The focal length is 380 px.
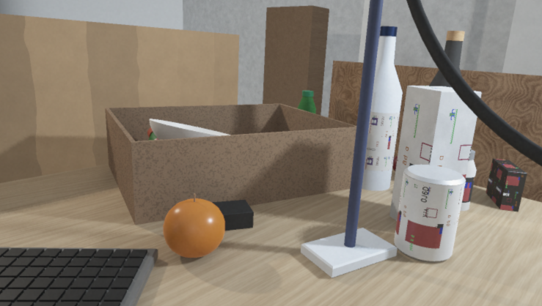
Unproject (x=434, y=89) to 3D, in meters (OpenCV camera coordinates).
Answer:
(0.222, -0.086, 0.511)

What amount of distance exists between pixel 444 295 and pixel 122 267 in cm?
35.2

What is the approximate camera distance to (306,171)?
66.8 cm

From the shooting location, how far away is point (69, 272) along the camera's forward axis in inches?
15.79

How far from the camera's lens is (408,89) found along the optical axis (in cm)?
55.6

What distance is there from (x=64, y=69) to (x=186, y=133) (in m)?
0.46

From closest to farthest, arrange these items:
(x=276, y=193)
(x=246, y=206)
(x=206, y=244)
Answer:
(x=206, y=244), (x=246, y=206), (x=276, y=193)

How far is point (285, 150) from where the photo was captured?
0.64 metres

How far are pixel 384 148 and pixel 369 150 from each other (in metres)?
0.03

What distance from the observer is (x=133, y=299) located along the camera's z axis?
1.215ft

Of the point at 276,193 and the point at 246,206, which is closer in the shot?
the point at 246,206

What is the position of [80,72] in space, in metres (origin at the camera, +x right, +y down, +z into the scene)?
(-0.443, -0.189, 0.906)

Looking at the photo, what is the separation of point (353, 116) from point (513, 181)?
0.69 meters

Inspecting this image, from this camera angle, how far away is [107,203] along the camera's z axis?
61.4cm

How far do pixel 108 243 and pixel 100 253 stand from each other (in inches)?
2.28

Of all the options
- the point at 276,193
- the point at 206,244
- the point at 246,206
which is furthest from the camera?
the point at 276,193

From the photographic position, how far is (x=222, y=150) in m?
0.58

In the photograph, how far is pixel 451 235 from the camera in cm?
47.2

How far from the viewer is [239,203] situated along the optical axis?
57.1 centimetres

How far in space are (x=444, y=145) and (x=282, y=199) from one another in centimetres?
27.4

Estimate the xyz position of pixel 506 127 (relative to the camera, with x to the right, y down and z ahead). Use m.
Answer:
(0.188, -0.021, 0.300)

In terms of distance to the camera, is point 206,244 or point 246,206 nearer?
point 206,244
